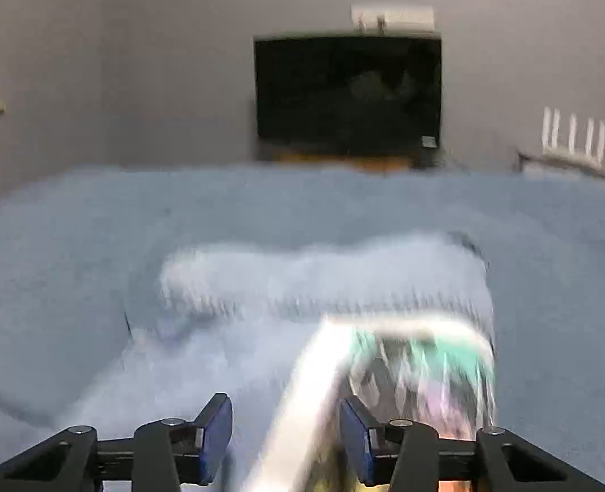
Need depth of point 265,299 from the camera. 292 mm or so.
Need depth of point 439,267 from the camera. 324 mm or so.
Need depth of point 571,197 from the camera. 651 mm or so.
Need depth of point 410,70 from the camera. 1460 mm or so.
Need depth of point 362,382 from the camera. 202 mm or so.
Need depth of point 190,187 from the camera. 779 mm or so.
